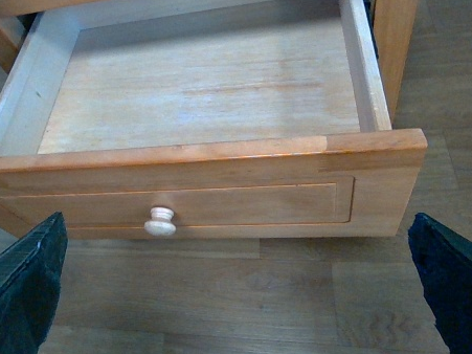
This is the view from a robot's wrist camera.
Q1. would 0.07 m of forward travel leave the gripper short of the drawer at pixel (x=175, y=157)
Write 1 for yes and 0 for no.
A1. 1

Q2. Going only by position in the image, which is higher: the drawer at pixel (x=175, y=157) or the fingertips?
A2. the drawer at pixel (x=175, y=157)

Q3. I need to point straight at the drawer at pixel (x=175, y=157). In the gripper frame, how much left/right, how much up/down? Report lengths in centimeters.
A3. left 2.2 cm and down 8.4 cm

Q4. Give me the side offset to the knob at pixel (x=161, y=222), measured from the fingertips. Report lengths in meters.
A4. left 0.035 m

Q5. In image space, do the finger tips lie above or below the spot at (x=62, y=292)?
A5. above

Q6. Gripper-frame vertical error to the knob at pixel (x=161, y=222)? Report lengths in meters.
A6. down 0.155 m

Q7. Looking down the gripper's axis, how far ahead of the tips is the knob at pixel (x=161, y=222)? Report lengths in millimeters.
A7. 168 mm

